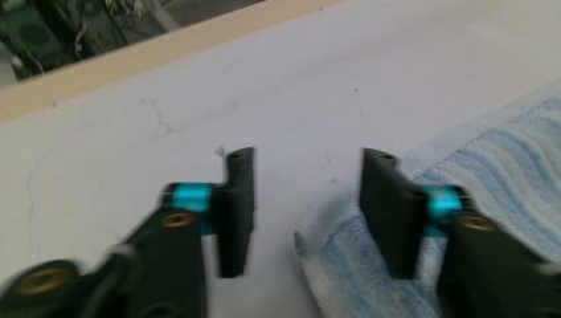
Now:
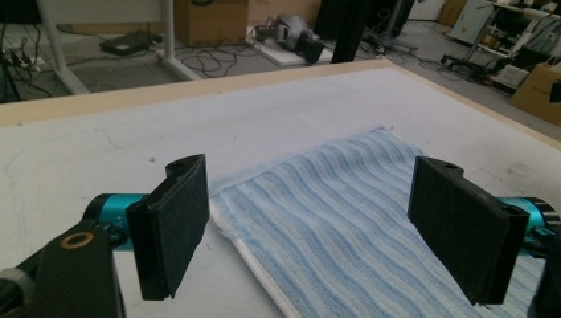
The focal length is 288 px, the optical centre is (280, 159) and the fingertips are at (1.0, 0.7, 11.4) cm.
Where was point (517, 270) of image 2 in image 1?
out of view
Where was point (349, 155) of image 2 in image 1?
out of view
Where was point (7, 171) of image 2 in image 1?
[29, 188]
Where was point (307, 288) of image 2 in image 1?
out of view
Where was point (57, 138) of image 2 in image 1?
[93, 123]
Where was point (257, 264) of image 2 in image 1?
out of view
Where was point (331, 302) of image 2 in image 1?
out of view
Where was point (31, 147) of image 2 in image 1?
[61, 142]
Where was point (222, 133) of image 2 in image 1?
[333, 85]
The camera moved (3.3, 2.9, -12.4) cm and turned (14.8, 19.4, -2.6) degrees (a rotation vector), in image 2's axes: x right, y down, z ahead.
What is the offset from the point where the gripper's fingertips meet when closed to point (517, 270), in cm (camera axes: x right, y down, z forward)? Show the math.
Match in image 1: out of view, so can't triangulate
Depth ≈ 22.8 cm
Right of the camera ≈ 19.0 cm
Down from the camera ≈ 8.9 cm
Offset = (right, down, depth) − fingertips = (19.0, 8.9, 22.8) − (1.0, 0.7, 11.4) = (18.0, 8.2, 11.4) cm
Between the fingers? no
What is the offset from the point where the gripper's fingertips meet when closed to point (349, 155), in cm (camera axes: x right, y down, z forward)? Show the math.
Match in image 1: out of view, so can't triangulate
Depth ≈ 30.3 cm
Right of the camera = (x − centre x) × depth / focal length = (349 − 280) × 30.3 / 288 = 7.3 cm
Down from the camera = (y − centre y) × depth / focal length = (155 − 159) × 30.3 / 288 = -0.4 cm
Offset = (right, down, depth) − fingertips = (7.3, -0.4, 30.3) − (1.0, 0.7, 11.4) = (6.3, -1.1, 18.9) cm
Between the fingers? no
